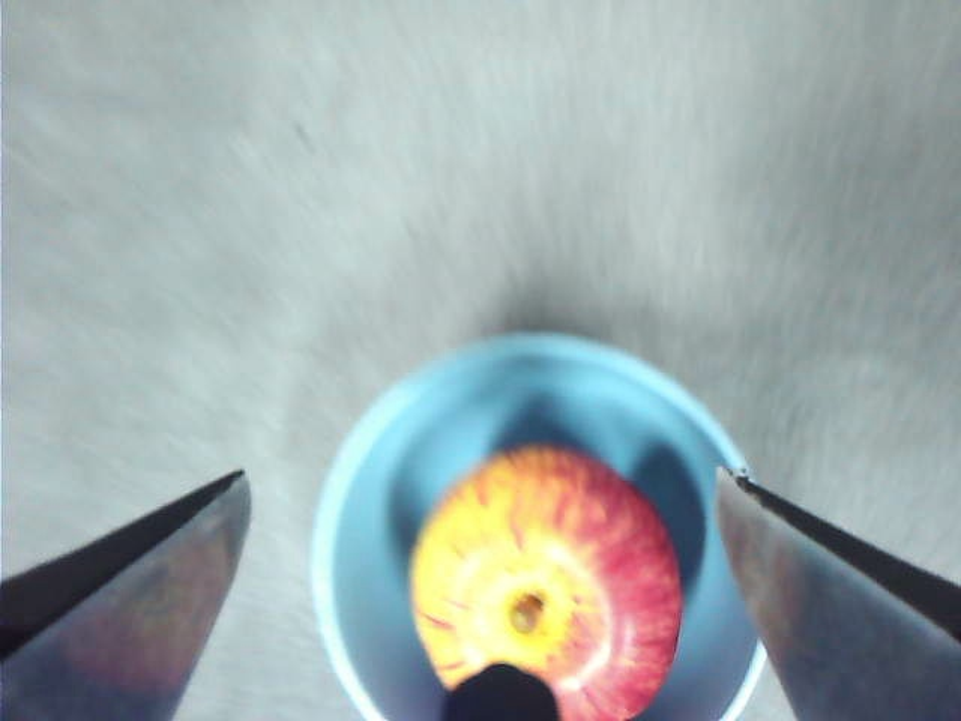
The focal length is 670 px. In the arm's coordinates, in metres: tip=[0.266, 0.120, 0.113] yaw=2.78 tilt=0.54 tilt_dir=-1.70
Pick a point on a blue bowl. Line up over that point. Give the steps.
Blue bowl: at (377, 526)
Where the gripper would land: (511, 483)
Gap right in the image: about -0.045 m
Gap up in the image: about -0.014 m
Image right, in the arm's axes = (cos(yaw), sin(yaw)) = (cos(2.78), sin(2.78)) = (-0.935, 0.354)
Image up, in the arm's axes = (-sin(yaw), cos(yaw)) = (-0.354, -0.935)
Move = gap right * image right + gap up * image up = -0.045 * (-0.935, 0.354) + (-0.014) * (-0.354, -0.935) = (0.047, -0.003) m
New position = tip + move = (0.266, 0.120) + (0.047, -0.003) = (0.313, 0.117) m
Distance to move = sqrt(0.047^2 + (-0.003)^2) = 0.047 m
Lined up to begin with (within 0.02 m)? 0.047 >= 0.02, so no
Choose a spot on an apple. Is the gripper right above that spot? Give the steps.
Apple: at (548, 577)
Where the gripper would land: (511, 483)
Gap right in the image: about 0.008 m
Gap up in the image: about -0.022 m
Image right, in the arm's axes = (cos(yaw), sin(yaw)) = (cos(2.78), sin(2.78)) = (-0.935, 0.354)
Image up, in the arm's axes = (-sin(yaw), cos(yaw)) = (-0.354, -0.935)
Move = gap right * image right + gap up * image up = 0.008 * (-0.935, 0.354) + (-0.022) * (-0.354, -0.935) = (0.000, 0.023) m
New position = tip + move = (0.266, 0.120) + (0.000, 0.023) = (0.266, 0.143) m
Distance to move = sqrt(0.000^2 + 0.023^2) = 0.023 m
Lined up (within 0.02 m)? 0.023 >= 0.02, so no
